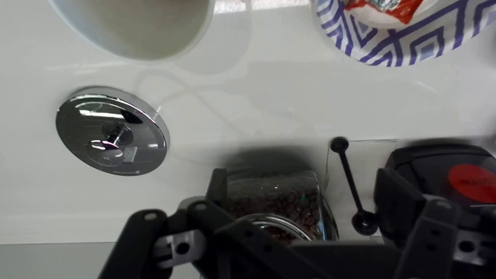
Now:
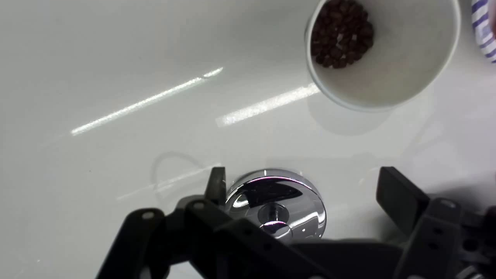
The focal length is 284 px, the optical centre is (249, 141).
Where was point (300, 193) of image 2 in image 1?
[141, 122]
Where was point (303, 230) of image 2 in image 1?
[143, 152]
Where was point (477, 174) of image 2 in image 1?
[309, 138]
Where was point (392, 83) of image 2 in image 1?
[177, 33]
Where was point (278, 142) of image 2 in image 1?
[115, 60]
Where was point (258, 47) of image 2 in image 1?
out of view
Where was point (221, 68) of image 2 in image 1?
out of view
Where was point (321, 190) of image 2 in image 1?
[164, 119]
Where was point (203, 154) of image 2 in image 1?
[28, 52]
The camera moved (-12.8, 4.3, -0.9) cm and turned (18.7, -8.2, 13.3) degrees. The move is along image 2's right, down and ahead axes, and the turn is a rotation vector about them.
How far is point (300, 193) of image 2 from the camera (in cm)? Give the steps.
In image 1: (141, 122)
Lens distortion: small
Corrected for the turn = (141, 122) rotated by (-18.7, 8.2, -13.3) degrees = (191, 236)
Disparity in x = 191 - 300 = -109 px
Pixels from centre = 191 - 249 = -58 px
Depth = (focal length * move right - pixels from centre * move ahead) / disparity = (284 * (-12.8) - (-58) * (-0.9)) / (-109) = (-3635.2 - 52.2) / (-109) = -3687.4 / (-109) = 33.8 cm
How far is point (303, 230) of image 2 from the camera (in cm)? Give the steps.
In image 1: (143, 152)
Lens distortion: small
Corrected for the turn = (143, 152) rotated by (-18.7, 8.2, -13.3) degrees = (197, 267)
Disparity in x = 197 - 303 = -106 px
Pixels from centre = 197 - 249 = -52 px
Depth = (focal length * move right - pixels from centre * move ahead) / disparity = (284 * (-12.8) - (-52) * (-0.9)) / (-106) = (-3635.2 - 46.8) / (-106) = -3682 / (-106) = 34.7 cm
